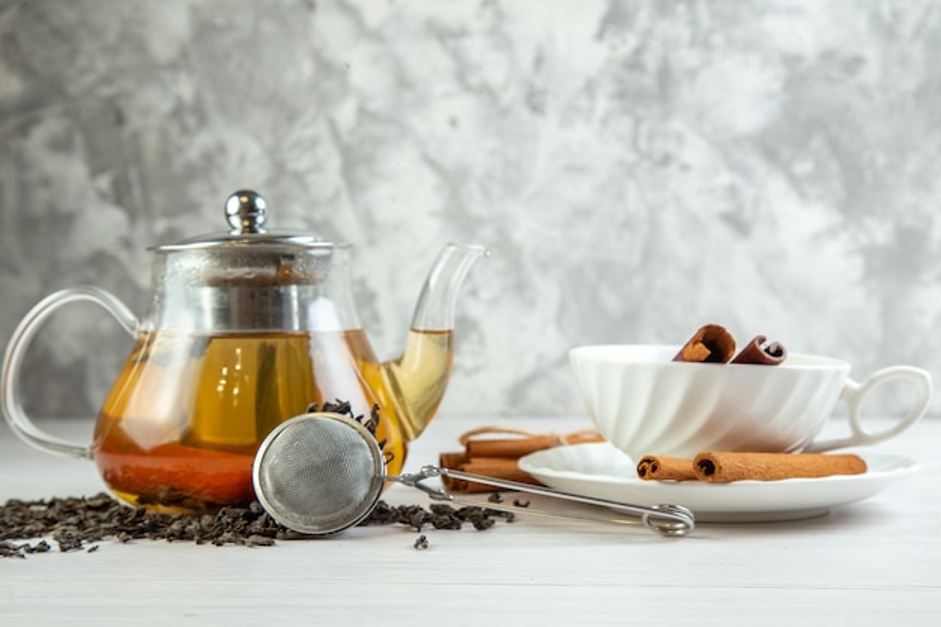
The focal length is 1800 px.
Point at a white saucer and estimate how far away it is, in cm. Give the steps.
Pixel: (711, 496)
Endpoints: (519, 463), (907, 475)
Size in pixels = √((907 - 519)² + (475 - 463)²) = 388 px
Physical size ≈ 14.4 cm
Depth = focal length × physical size / size in pixels = 1800 × 14.4 / 388 = 66.8 cm
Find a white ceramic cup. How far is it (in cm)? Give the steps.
Pixel: (728, 402)
Endpoints: (583, 396), (926, 408)
Size in pixels = √((926 - 583)² + (408 - 396)²) = 343 px
Physical size ≈ 13.3 cm
Depth = focal length × physical size / size in pixels = 1800 × 13.3 / 343 = 69.8 cm
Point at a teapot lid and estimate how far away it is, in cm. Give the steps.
Pixel: (247, 229)
Endpoints: (154, 247), (332, 244)
Size in pixels = √((332 - 154)² + (247 - 244)²) = 178 px
Physical size ≈ 7.0 cm
Depth = focal length × physical size / size in pixels = 1800 × 7.0 / 178 = 70.8 cm
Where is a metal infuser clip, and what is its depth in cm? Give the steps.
Pixel: (355, 478)
Endpoints: (253, 466), (695, 520)
Size in pixels = √((695 - 253)² + (520 - 466)²) = 445 px
Physical size ≈ 16.3 cm
Depth = focal length × physical size / size in pixels = 1800 × 16.3 / 445 = 65.9 cm
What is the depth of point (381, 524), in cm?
68.5
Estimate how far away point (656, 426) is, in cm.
70.5
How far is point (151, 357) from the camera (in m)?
0.693
